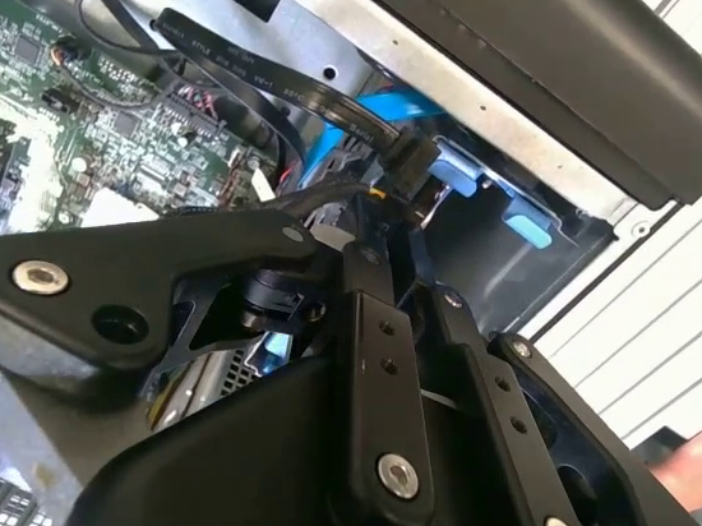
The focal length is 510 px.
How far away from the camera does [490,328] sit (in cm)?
19.2

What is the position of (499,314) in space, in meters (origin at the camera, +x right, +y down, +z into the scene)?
(0.056, 0.019, 0.190)

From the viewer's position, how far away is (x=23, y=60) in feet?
0.893

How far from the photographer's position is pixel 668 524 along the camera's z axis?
0.083 m

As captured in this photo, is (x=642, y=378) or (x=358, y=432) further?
(x=642, y=378)

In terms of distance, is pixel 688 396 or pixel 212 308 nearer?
pixel 212 308

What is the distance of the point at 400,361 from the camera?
8.7 cm

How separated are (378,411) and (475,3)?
9.6 cm

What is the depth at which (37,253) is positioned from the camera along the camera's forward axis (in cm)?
7.3

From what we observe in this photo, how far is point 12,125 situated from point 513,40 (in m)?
0.291

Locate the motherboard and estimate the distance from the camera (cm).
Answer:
(97, 137), 29.2 cm

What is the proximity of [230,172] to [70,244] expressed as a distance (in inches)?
9.01

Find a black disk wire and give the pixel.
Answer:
(412,165)

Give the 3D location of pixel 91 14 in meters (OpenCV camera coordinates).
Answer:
(-0.139, -0.133, 0.268)

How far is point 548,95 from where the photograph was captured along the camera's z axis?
127 millimetres

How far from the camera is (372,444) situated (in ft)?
0.225

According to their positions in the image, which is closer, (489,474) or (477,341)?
(489,474)

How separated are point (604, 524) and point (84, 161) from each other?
309 millimetres

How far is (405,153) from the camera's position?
4.75 inches
